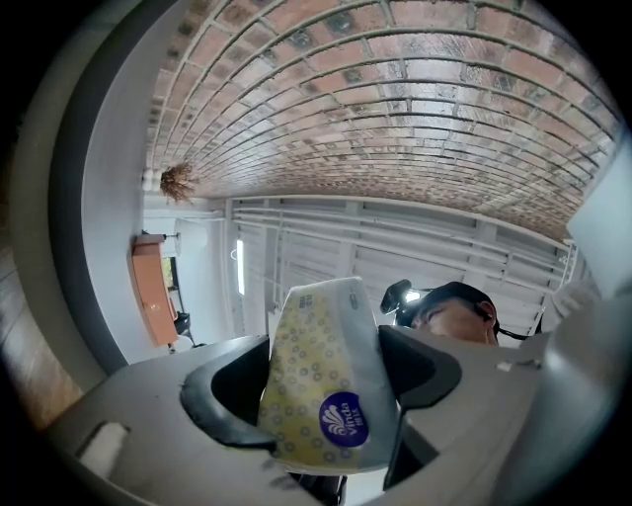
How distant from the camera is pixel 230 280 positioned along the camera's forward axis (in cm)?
342.0

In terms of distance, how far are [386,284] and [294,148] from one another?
6.325 feet

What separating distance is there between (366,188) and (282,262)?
216.1cm

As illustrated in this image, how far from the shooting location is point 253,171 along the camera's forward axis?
99.7cm

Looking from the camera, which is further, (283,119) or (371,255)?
(371,255)

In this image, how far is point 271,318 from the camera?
322.5 cm

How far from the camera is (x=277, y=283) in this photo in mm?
3012

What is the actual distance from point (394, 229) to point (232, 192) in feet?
7.79

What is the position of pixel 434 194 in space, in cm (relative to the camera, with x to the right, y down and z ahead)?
(83.3, -42.4, 85.2)

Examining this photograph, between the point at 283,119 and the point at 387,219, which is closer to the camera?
the point at 283,119

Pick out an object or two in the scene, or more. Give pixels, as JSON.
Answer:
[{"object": "pack", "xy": [326, 380]}]

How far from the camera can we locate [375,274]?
6.544 feet

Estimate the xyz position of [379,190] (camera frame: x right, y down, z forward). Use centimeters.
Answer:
(50.9, -52.1, 111.0)

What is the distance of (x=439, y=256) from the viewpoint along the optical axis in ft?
4.70

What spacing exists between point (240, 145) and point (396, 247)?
1.72 meters

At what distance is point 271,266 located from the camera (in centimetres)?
299.7

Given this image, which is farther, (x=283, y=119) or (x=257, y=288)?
(x=257, y=288)

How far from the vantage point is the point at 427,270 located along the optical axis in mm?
1634
